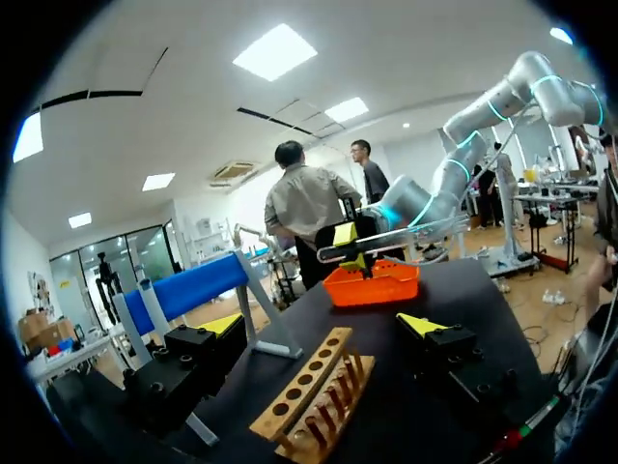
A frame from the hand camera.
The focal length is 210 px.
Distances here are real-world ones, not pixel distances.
[request] For the log: distance between pixel (399, 87) and pixel (407, 213)? No need to be exact.
[reply] ~3.0 meters
[request] Depth check: is pixel (255, 367) in front of pixel (399, 87) from the camera's point of view?
[reply] Yes.
[request] Depth of pixel (252, 153) from the viewer? No need to be exact.
[reply] The camera is 3.5 meters from pixel (252, 153).
[request] What's the depth to pixel (215, 131)? No need to be exact.
[reply] About 2.3 meters.
[request] please estimate depth for pixel (407, 213)
No need to be exact.
[reply] 0.4 meters, roughly.
